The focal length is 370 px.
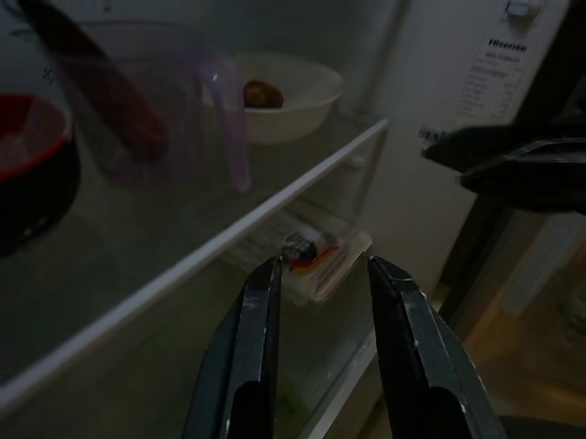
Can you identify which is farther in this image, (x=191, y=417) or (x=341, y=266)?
(x=341, y=266)

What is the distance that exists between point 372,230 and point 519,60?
23.8 centimetres

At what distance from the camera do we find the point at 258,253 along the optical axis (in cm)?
43.5

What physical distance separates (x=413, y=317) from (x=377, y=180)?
14.08 inches

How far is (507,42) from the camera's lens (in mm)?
296

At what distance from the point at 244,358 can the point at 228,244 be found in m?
0.138

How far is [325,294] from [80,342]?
11.44 inches

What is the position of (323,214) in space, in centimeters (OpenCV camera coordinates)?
(4.1, -0.8, 48.6)

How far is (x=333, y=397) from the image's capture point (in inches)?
15.62

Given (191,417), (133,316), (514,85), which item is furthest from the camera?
(514,85)

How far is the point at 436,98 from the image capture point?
0.347 meters

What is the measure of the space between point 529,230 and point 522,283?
0.069 m

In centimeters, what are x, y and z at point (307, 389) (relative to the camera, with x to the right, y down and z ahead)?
(1.9, 21.5, 46.4)

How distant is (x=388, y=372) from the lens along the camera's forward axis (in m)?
0.082

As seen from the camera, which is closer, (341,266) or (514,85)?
(514,85)

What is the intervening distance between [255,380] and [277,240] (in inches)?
14.77

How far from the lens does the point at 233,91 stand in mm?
214

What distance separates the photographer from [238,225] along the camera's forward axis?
0.210m

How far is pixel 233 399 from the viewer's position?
0.213 feet

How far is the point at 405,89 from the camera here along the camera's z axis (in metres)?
0.359

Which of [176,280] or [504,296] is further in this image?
[504,296]

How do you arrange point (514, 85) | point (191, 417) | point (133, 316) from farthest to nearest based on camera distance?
1. point (514, 85)
2. point (133, 316)
3. point (191, 417)

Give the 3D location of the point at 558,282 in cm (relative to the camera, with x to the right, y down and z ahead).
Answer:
(27.2, 6.4, 37.1)
